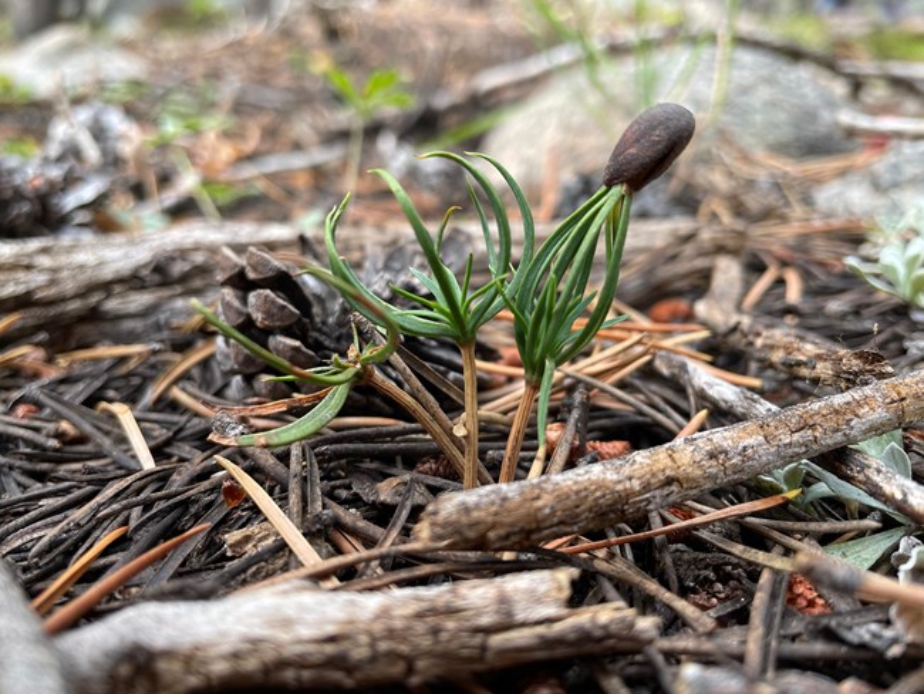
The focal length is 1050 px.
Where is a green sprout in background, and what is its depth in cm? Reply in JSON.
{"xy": [366, 107], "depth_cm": 33.5}
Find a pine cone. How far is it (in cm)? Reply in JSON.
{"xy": [312, 322], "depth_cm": 20.5}
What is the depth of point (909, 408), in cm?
17.0
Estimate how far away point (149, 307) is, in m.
0.251
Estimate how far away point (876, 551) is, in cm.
16.3
